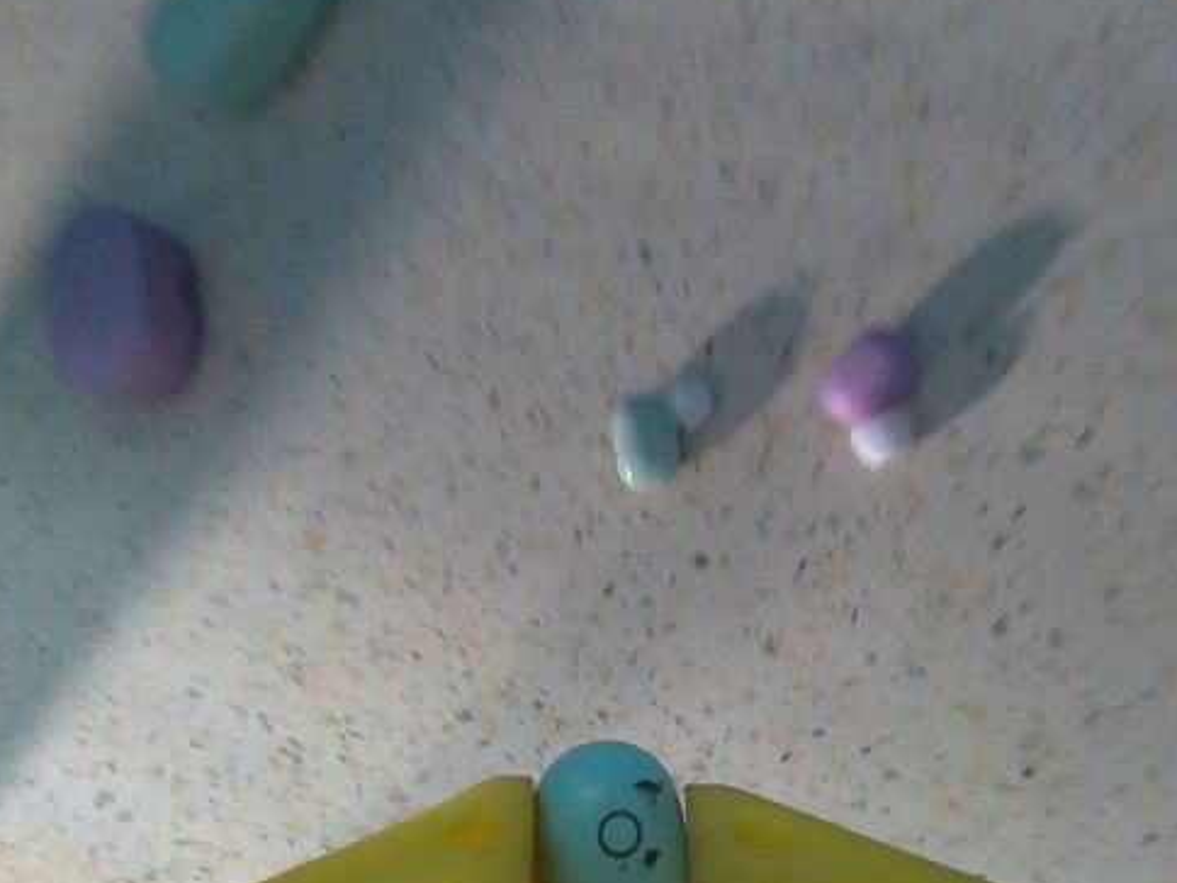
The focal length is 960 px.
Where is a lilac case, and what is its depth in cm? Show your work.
Location: (122, 302)
Edges: (124, 207), (124, 400)
Span in the image = 400 − 207 = 193 px
Real span ≈ 5.6 cm
Distance from the camera = focal length × real span ÷ span in the image = 960 × 5.6 ÷ 193 = 27.9 cm
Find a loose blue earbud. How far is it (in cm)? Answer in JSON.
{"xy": [648, 436], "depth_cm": 20.6}
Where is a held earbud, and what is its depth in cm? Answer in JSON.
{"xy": [611, 837], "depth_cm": 8.5}
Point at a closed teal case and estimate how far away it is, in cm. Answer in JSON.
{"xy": [239, 3], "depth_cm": 26.5}
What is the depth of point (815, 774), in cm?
19.5
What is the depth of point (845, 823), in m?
0.191
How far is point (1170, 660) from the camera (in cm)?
17.1
